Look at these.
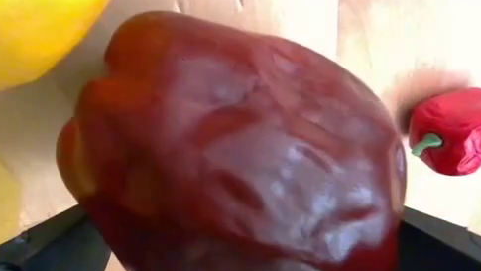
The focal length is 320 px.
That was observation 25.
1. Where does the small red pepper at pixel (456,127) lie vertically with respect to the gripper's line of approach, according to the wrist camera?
up by 2.2 cm
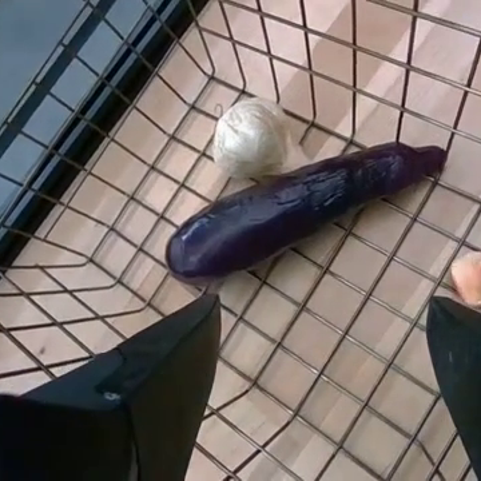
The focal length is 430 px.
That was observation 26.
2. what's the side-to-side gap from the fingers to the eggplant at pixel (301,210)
left by 0.2 cm
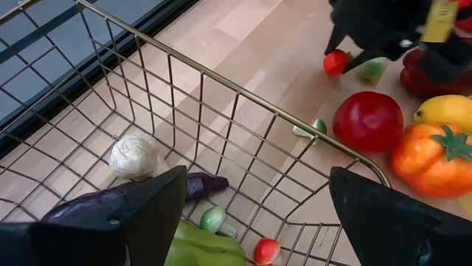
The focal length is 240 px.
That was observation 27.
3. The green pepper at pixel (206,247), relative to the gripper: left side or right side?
left
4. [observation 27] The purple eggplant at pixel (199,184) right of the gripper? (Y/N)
N
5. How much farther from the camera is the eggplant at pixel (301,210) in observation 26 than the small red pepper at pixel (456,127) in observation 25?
10.4 cm
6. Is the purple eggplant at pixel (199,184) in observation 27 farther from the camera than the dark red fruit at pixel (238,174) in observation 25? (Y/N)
Y
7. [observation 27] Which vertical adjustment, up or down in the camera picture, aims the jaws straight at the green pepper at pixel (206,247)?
down
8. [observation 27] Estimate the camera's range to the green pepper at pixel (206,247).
18.8 cm
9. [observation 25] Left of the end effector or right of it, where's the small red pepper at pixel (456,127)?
right
